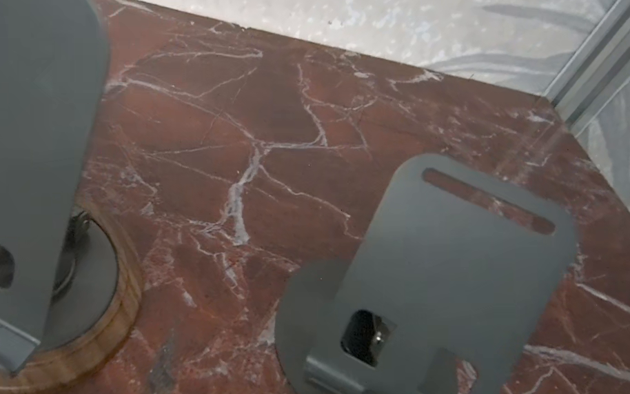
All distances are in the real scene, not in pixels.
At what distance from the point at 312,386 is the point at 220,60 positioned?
0.236 metres

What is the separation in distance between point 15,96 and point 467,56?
1.479 feet

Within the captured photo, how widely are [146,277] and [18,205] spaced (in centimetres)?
9.1

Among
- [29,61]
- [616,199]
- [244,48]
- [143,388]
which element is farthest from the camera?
[616,199]

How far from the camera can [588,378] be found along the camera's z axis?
0.261m

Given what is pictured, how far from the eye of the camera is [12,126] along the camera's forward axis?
10.7 centimetres

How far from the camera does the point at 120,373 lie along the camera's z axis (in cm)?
16.5

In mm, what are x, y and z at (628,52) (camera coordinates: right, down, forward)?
(245, -110, 472)

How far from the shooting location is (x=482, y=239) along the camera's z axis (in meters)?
0.170

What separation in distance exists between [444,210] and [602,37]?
1.273 ft

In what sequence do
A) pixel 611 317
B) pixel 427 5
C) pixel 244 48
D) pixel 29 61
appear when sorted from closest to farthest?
pixel 29 61 < pixel 611 317 < pixel 244 48 < pixel 427 5

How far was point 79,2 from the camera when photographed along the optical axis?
0.099 m

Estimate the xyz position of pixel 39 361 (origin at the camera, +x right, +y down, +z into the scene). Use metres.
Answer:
(-0.098, 0.055, 0.146)

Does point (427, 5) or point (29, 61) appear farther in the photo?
point (427, 5)

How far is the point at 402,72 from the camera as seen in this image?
428 mm

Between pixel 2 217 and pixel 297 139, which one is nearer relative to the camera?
pixel 2 217

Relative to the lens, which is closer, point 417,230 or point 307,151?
point 417,230

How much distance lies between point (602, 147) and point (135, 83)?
1.369 ft

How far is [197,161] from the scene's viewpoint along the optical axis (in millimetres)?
261

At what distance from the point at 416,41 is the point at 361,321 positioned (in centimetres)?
35.3

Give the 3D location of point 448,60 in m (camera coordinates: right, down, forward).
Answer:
(0.116, -0.119, 0.492)

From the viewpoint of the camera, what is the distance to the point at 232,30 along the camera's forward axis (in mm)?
383

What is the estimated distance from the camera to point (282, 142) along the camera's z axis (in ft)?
0.995
